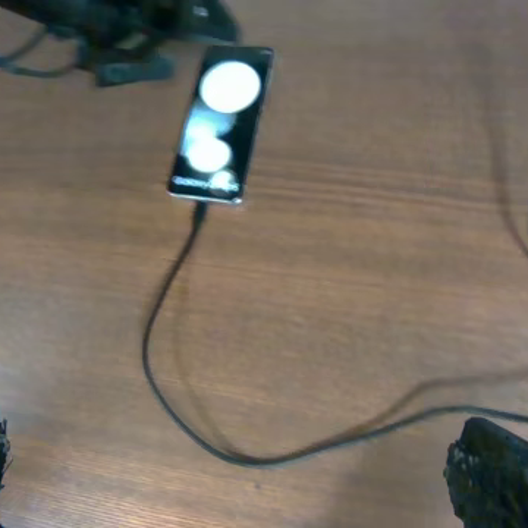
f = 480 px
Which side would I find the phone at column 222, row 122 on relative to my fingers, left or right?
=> Pretty sure it's left.
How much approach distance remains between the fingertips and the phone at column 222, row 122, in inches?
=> Still 15.3 in.
